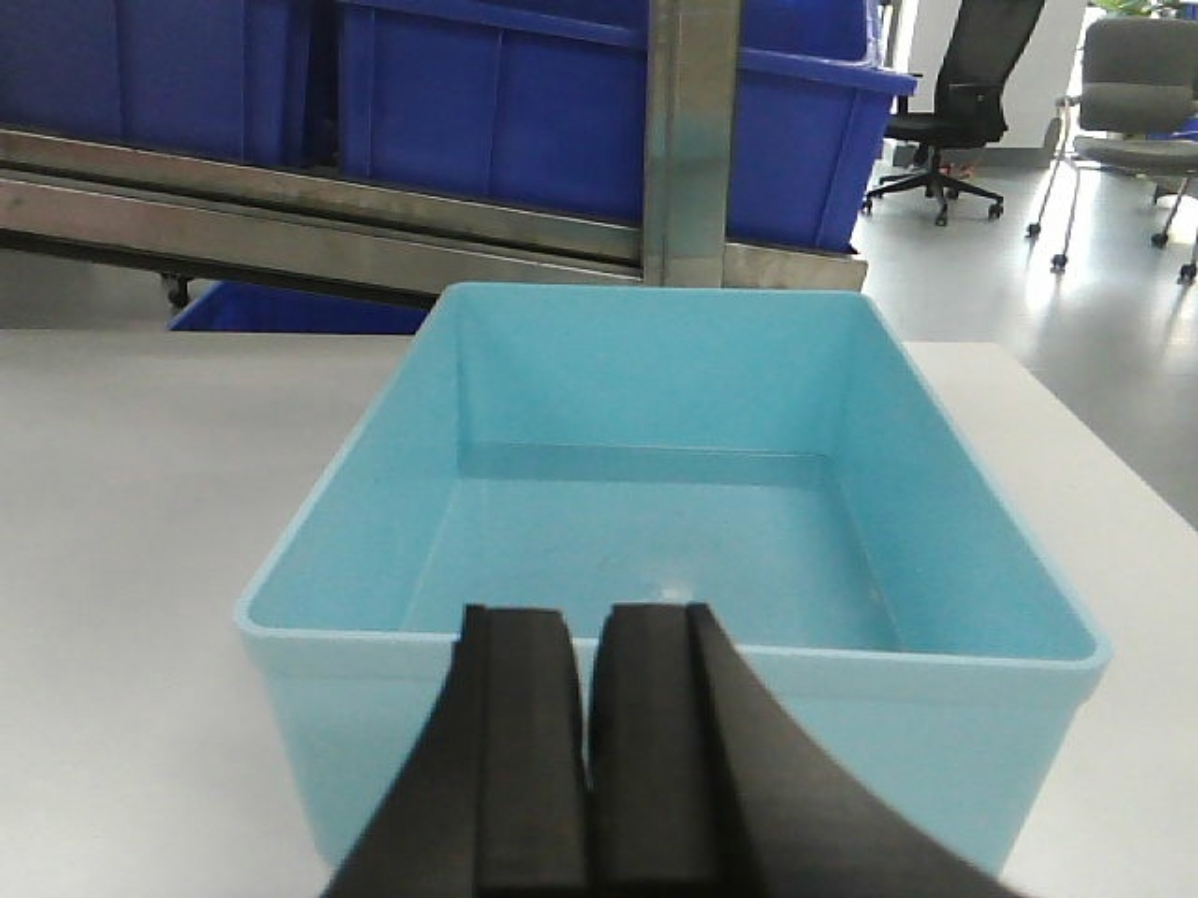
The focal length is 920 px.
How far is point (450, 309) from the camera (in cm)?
51.6
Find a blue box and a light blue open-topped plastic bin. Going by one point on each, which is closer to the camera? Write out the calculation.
Blue box: pixel (472, 98), depth ≈ 72.5 cm
Light blue open-topped plastic bin: pixel (575, 449), depth ≈ 56.6 cm
Compare the depths: 56.6 < 72.5
Closer to the camera: light blue open-topped plastic bin
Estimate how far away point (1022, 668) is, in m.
0.24
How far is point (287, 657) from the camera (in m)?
0.25
